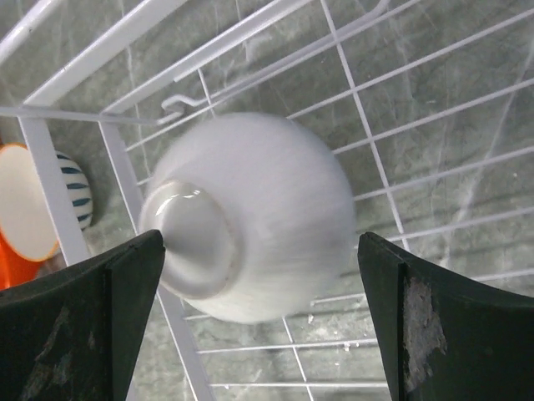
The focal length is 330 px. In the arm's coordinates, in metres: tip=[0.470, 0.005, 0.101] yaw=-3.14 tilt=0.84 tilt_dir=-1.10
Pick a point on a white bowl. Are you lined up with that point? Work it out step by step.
White bowl: at (249, 202)
Where the gripper would land if it went straight down: (266, 235)
Error right in the picture ≈ -0.001 m
Error up in the picture ≈ 0.016 m
Picture right, in the arm's axes = (cos(yaw), sin(yaw)) = (cos(-3.14), sin(-3.14)) = (-1.000, -0.002)
Picture up, in the arm's axes = (-sin(yaw), cos(yaw)) = (0.002, -1.000)
Move = error right × picture right + error up × picture up = -0.001 × (-1.000, -0.002) + 0.016 × (0.002, -1.000) = (0.001, -0.016) m
New position = tip + move = (0.470, 0.005) + (0.001, -0.016) = (0.471, -0.011) m
Distance to move = √(0.001² + (-0.016)²) = 0.016 m
Lined up (within 0.02 m)? 0.016 < 0.02, so yes
